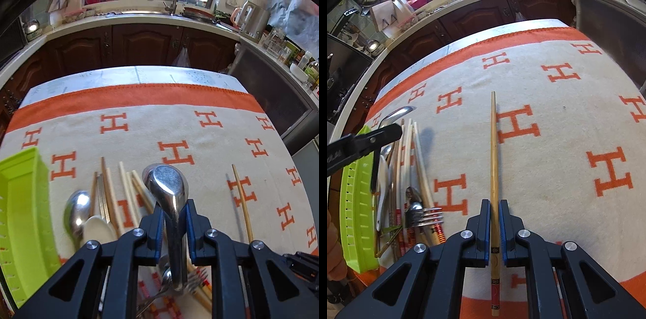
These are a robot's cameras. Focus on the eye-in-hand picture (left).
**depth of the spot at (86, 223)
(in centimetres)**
14.1 centimetres.

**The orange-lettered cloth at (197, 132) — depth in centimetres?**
25.3 centimetres.

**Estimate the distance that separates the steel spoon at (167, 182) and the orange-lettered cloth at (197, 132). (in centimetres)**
15.5 centimetres.

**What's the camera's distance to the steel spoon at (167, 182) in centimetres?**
12.6 centimetres.

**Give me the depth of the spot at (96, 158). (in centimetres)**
20.8 centimetres.

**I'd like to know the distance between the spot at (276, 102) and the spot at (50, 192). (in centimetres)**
85.9 centimetres.

